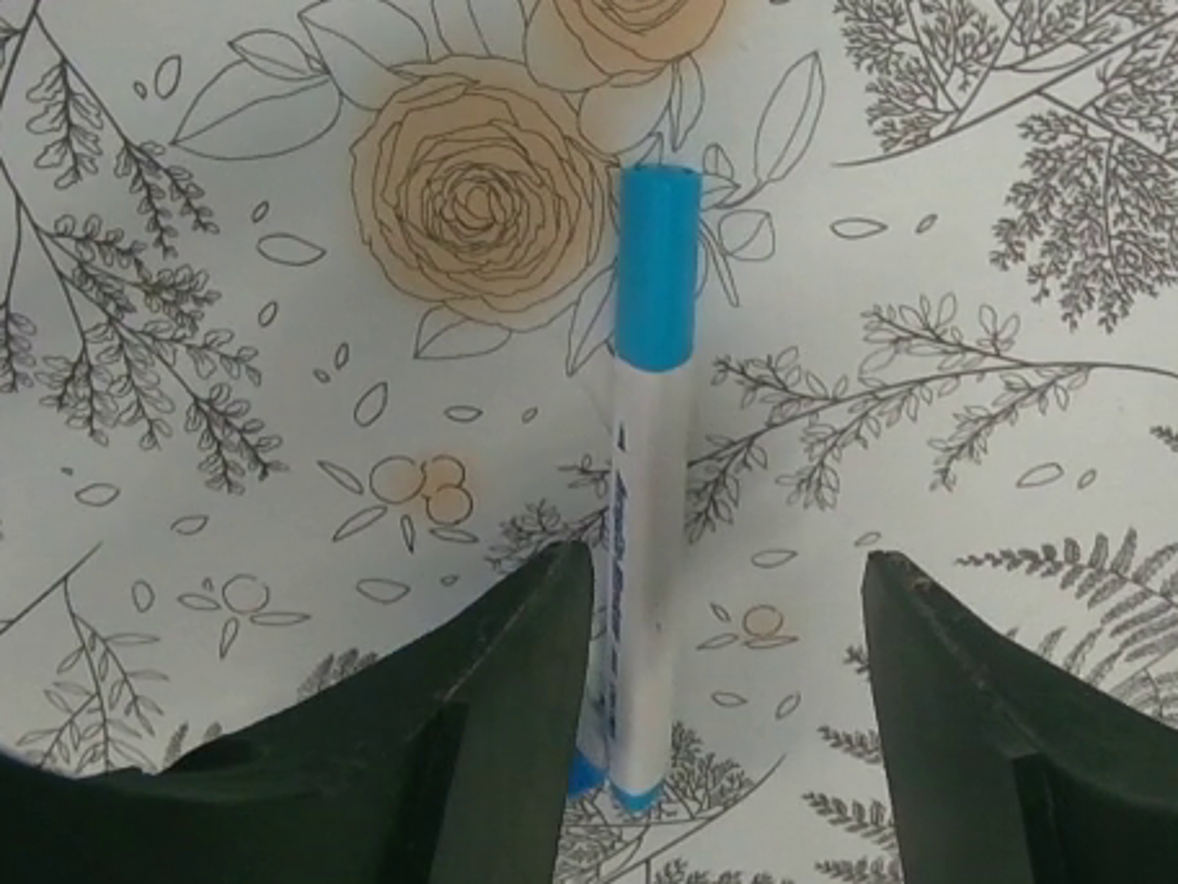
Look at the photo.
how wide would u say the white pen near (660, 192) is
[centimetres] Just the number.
1.3
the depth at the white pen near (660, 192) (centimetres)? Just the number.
15.0
